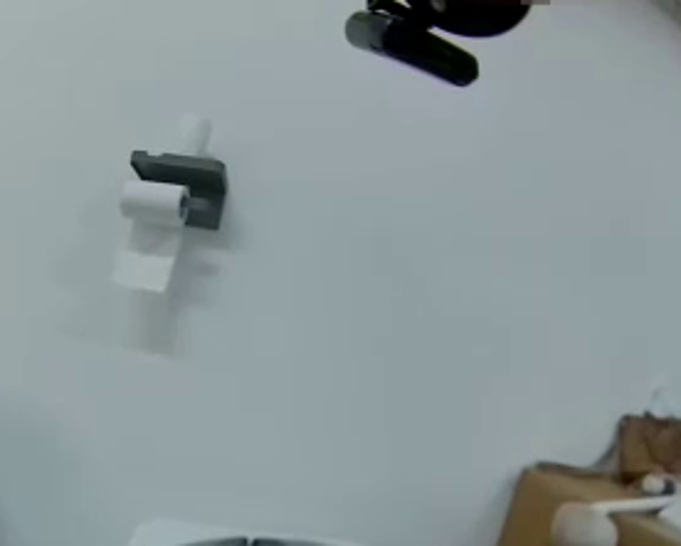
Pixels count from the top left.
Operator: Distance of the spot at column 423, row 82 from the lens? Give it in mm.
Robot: 895 millimetres
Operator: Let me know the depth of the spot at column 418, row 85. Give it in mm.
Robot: 890 millimetres
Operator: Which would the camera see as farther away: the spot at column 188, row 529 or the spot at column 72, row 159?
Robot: the spot at column 72, row 159
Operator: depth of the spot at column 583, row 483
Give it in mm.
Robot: 737 millimetres
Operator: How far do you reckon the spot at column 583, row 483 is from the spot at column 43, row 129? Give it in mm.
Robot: 1476 millimetres
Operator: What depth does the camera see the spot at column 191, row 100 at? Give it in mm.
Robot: 758 millimetres
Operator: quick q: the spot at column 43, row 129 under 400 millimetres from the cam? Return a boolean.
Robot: false
